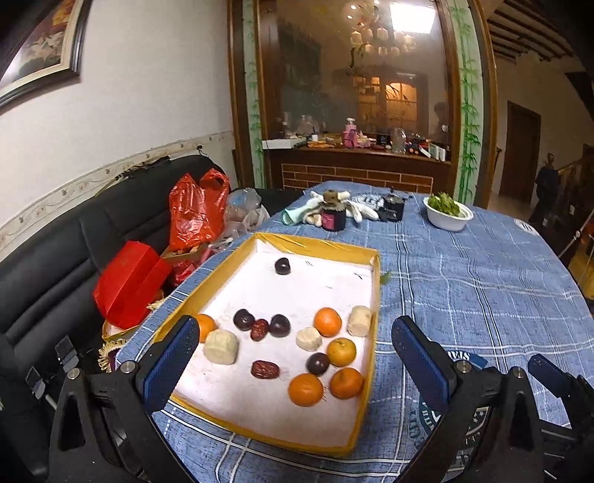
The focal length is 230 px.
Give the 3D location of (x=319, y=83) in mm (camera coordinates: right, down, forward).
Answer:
(158, -1125, 1231)

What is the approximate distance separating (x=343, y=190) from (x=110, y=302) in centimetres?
90.2

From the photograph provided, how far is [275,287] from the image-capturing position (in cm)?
35.2

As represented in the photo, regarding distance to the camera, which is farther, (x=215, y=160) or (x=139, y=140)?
(x=215, y=160)

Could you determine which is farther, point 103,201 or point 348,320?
point 103,201

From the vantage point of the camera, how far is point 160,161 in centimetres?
113.9

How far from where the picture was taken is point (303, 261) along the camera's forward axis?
409 mm

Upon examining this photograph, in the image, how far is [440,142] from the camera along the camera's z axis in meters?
1.086

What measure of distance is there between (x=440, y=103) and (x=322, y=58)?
0.814 meters

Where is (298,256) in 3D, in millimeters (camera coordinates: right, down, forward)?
(5, 11, 416)

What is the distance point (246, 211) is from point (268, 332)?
38.25 inches

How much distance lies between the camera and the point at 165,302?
303 millimetres

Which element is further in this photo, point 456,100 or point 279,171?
point 279,171

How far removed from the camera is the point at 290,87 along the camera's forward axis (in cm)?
132.9

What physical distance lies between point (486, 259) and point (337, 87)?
137.2 centimetres

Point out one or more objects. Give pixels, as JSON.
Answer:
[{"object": "shallow yellow-rimmed tray", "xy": [376, 282]}]

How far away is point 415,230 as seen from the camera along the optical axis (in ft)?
1.622

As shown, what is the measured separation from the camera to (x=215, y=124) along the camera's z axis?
154.3 centimetres
